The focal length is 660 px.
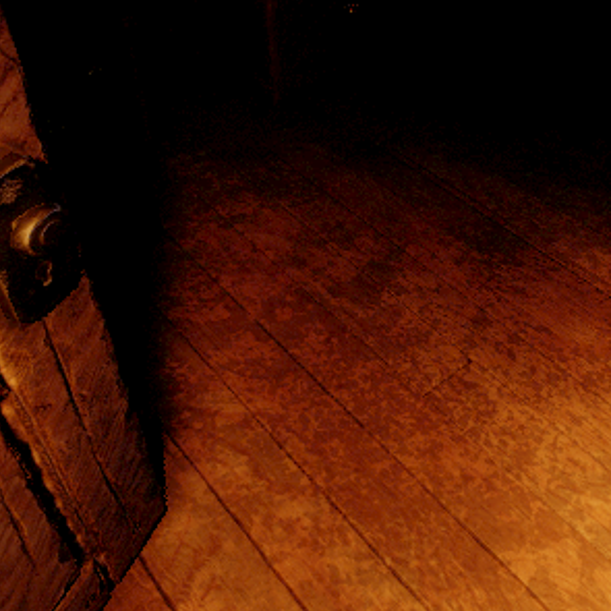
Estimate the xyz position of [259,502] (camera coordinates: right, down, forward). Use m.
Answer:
(-0.12, 0.58, 2.02)

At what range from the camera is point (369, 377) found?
7.70 feet

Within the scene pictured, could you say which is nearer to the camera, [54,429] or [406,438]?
[54,429]

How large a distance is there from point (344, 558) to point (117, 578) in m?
0.59

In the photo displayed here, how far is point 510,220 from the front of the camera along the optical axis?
2.97 metres

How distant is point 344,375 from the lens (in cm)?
236

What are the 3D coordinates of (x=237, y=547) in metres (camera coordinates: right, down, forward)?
(-0.17, 0.68, 1.92)

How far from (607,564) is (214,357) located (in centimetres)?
146

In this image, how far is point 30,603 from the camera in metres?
1.53

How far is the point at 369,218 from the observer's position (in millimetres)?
3038

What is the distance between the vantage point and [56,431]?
4.77ft

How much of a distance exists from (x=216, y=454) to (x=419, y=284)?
3.51 feet

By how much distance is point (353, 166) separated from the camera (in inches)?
132

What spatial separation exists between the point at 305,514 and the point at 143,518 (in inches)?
17.3

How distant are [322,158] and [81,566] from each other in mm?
2283

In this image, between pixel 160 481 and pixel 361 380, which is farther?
pixel 361 380

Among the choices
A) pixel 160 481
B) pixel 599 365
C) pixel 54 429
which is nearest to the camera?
pixel 54 429

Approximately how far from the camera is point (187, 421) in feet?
7.39

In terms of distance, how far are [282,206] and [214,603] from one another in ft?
5.93

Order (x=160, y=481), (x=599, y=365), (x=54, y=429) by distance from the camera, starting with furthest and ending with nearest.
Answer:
1. (x=599, y=365)
2. (x=160, y=481)
3. (x=54, y=429)

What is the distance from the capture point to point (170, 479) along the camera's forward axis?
6.89ft

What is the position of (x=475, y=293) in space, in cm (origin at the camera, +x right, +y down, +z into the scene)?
(71, -5, 265)
